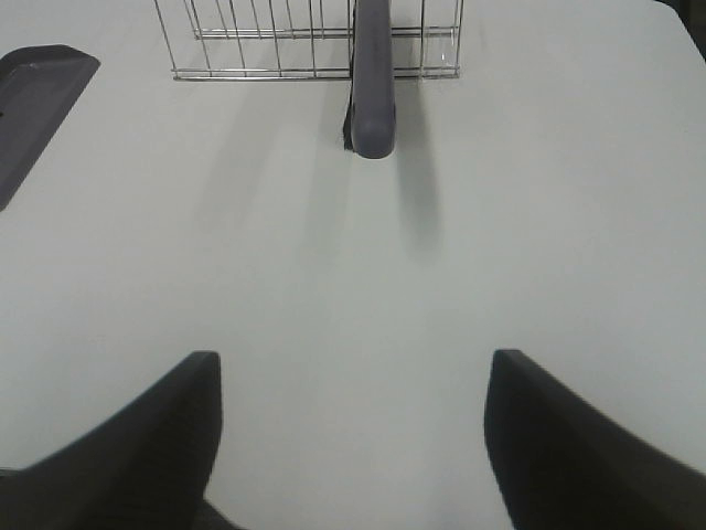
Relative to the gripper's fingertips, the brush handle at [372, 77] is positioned 0.7 inches to the right, 1.8 inches up and 10.7 inches forward.
